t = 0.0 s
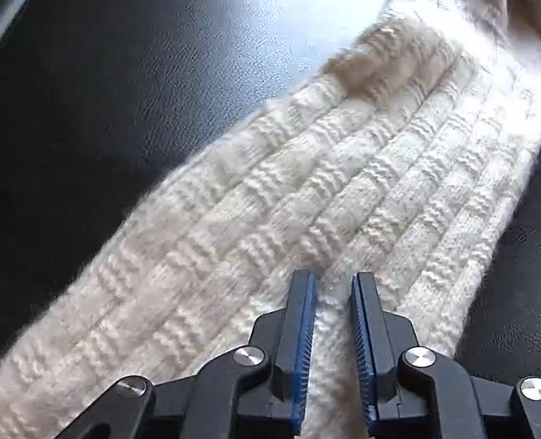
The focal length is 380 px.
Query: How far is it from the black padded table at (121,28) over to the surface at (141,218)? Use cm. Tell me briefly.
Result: 12 cm
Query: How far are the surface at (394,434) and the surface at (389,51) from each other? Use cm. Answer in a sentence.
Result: My estimate is 16 cm.
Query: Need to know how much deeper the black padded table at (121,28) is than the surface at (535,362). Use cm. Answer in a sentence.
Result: My estimate is 6 cm.
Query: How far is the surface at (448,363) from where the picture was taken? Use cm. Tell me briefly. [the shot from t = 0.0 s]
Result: Maybe 7 cm.
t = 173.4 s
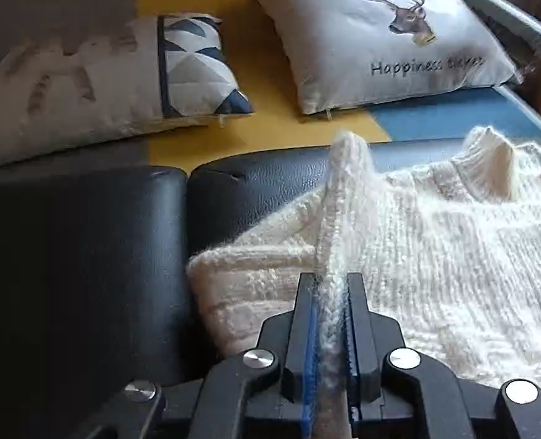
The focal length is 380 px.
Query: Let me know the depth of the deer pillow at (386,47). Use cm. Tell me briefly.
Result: Around 60 cm.
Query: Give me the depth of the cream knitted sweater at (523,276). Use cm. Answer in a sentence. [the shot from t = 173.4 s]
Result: It's 15 cm away.
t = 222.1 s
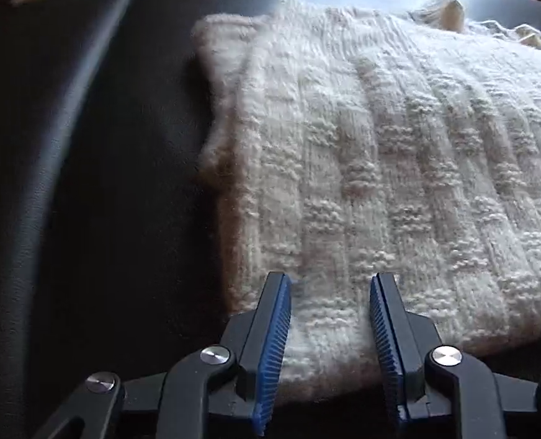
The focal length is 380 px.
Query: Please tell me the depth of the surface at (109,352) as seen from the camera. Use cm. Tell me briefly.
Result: 14 cm, roughly.
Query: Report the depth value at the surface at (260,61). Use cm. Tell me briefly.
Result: 19 cm from the camera.
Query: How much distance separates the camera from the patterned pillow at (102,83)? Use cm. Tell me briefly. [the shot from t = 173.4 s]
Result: Maybe 49 cm.
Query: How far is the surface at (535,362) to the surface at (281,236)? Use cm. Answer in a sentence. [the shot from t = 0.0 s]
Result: I get 12 cm.
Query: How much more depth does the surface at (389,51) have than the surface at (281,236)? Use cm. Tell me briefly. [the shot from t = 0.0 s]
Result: 3 cm behind.
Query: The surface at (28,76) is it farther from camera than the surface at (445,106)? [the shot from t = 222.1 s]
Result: Yep
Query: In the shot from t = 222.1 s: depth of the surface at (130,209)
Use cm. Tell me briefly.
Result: About 18 cm from the camera.
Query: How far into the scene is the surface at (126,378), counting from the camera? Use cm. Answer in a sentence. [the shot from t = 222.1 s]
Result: The camera is 13 cm from the surface at (126,378).
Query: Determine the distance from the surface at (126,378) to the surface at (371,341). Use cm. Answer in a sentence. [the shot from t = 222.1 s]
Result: The distance is about 9 cm.
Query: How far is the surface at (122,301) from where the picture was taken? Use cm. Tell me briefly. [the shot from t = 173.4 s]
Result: 19 cm from the camera.
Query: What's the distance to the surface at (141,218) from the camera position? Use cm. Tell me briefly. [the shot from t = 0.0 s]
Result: Depth: 13 cm.
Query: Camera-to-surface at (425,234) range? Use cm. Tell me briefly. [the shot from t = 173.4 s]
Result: 18 cm.
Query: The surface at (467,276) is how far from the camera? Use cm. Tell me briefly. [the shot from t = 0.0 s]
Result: Somewhere near 13 cm.
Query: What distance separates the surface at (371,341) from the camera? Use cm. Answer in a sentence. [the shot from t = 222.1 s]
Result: It's 12 cm away.
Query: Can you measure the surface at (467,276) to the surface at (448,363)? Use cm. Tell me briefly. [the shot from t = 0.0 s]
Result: ~7 cm
